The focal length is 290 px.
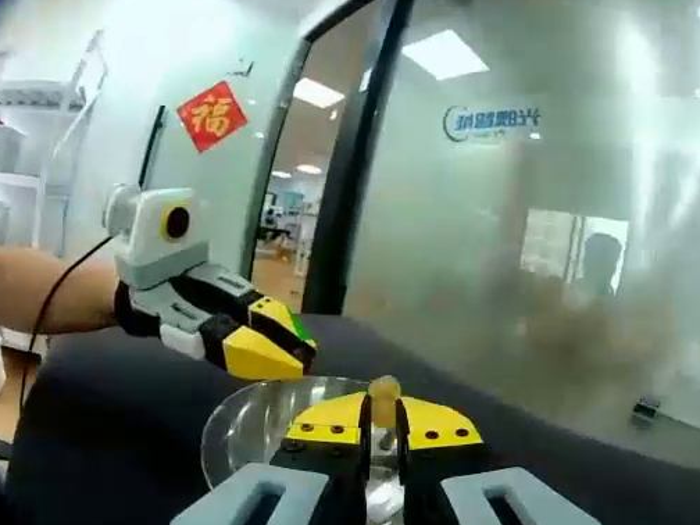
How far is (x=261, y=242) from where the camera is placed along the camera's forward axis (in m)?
1.73

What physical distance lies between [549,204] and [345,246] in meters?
0.59

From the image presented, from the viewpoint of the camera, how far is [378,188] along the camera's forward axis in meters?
0.80

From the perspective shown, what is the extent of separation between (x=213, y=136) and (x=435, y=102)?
1.36 m

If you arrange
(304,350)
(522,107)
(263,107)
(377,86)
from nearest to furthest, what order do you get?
(304,350), (522,107), (377,86), (263,107)

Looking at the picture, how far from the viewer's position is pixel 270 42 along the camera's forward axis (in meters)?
1.46

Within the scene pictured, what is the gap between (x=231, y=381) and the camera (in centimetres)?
37.6

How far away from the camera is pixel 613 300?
1.058 feet

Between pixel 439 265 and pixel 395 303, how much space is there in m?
0.16

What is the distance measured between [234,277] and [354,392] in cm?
15.8

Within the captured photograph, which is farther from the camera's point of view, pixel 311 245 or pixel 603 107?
pixel 311 245

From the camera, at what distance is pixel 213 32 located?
4.193 ft

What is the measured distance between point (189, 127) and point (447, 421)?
72.77 inches

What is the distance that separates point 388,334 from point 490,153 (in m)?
0.49

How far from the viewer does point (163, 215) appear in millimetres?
177

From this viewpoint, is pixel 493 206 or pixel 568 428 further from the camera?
pixel 493 206

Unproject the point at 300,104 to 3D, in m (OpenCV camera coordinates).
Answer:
(-0.336, -0.994, 1.659)

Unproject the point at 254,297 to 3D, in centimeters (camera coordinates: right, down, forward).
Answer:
(-7.2, 2.6, 21.2)

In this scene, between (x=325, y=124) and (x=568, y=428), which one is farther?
(x=325, y=124)

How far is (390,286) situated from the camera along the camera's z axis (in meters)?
0.73

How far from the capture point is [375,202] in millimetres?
802

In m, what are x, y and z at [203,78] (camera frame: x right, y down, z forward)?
(-0.921, -1.089, 1.356)

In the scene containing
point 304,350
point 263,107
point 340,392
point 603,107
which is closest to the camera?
point 304,350
